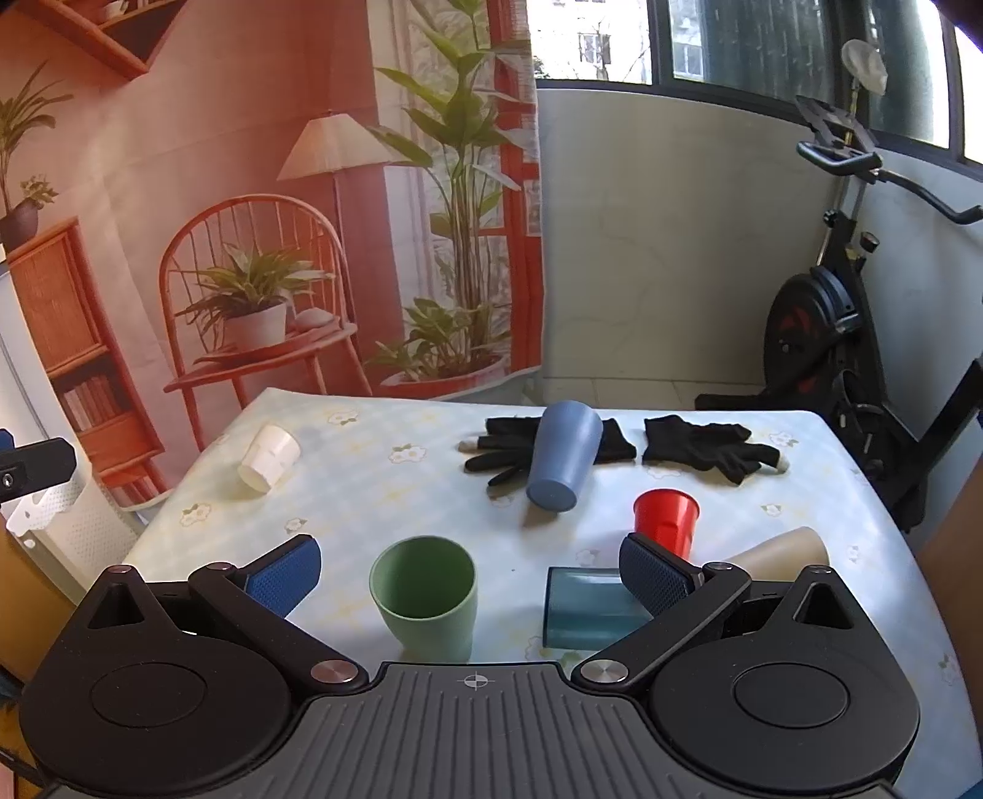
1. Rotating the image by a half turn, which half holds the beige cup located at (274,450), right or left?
right
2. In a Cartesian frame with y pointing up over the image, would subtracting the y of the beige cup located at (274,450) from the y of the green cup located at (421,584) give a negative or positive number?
negative
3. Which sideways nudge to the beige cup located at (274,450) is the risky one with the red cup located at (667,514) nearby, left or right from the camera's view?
right
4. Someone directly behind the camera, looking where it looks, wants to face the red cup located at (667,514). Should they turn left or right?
right
